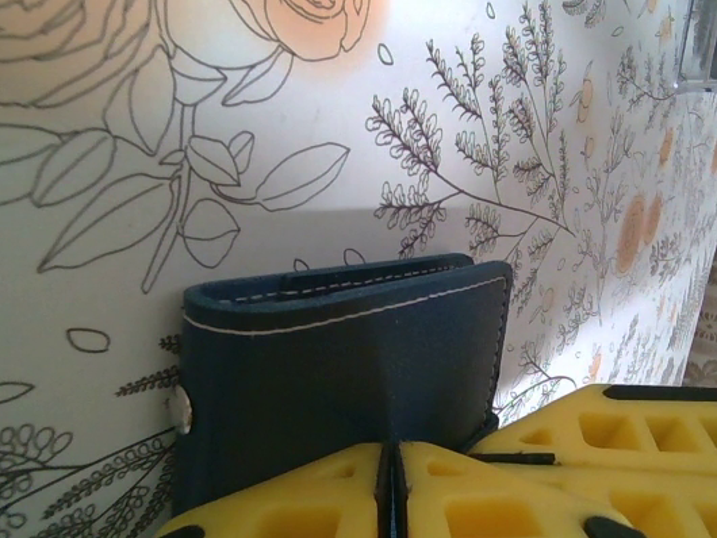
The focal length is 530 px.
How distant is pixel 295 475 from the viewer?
76 mm

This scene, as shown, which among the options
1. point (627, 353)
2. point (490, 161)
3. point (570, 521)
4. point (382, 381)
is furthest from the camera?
point (627, 353)

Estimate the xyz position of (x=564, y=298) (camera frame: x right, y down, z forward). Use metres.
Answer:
(0.078, 0.011, 0.196)

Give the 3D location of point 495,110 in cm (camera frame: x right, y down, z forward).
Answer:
(3.3, -3.9, 12.6)

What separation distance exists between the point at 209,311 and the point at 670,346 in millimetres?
461

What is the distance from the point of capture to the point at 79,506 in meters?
0.070

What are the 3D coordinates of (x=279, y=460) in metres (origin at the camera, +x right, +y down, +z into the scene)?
(-0.012, 0.028, 0.078)

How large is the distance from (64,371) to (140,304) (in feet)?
0.038

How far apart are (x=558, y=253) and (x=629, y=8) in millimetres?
90

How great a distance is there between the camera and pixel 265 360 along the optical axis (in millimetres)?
71

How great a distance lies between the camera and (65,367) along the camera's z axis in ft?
0.211

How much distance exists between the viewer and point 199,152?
71mm

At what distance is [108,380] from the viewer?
0.069 m

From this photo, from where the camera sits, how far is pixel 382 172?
0.328 ft

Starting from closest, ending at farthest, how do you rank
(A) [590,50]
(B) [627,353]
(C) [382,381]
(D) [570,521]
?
(D) [570,521] < (C) [382,381] < (A) [590,50] < (B) [627,353]

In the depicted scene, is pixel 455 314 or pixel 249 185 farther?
pixel 455 314

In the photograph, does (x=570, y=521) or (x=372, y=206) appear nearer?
(x=570, y=521)

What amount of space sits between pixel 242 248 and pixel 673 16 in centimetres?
23.5

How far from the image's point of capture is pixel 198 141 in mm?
71

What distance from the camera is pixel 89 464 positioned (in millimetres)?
69

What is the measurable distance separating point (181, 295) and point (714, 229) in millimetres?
534

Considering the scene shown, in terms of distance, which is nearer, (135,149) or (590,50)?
(135,149)

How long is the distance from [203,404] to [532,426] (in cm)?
6.5
